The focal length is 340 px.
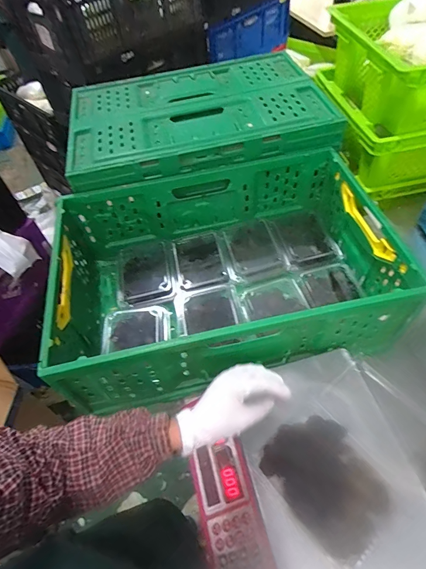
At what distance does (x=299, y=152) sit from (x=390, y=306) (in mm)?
400

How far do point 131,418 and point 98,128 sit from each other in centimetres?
63.7

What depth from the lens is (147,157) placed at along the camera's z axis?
27.59 inches

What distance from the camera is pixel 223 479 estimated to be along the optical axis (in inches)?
20.70

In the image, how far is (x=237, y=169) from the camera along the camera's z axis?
2.408 ft

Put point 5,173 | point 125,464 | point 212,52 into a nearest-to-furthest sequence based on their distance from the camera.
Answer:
point 125,464
point 212,52
point 5,173

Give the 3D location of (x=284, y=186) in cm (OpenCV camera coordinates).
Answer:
(17.0, -23.6, 80.5)

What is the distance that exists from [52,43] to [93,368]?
1093 millimetres

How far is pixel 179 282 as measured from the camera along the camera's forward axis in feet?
2.462

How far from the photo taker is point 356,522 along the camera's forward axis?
437mm

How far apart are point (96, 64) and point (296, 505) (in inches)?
50.08

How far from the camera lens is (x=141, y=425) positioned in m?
0.418

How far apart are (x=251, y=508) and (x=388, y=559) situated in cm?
17.4

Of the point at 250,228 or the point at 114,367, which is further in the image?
the point at 250,228

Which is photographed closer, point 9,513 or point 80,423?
point 9,513

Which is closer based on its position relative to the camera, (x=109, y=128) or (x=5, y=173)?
(x=109, y=128)

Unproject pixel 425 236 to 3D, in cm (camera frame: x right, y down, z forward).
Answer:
(53.8, -12.2, 85.3)

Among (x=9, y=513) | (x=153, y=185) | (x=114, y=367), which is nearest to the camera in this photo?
(x=9, y=513)

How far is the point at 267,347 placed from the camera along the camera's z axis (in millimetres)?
577

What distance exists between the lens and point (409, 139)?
80.6cm

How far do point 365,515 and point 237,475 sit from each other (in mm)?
177

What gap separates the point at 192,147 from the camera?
2.334 ft

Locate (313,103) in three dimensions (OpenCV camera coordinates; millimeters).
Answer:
(235, -423, 783)
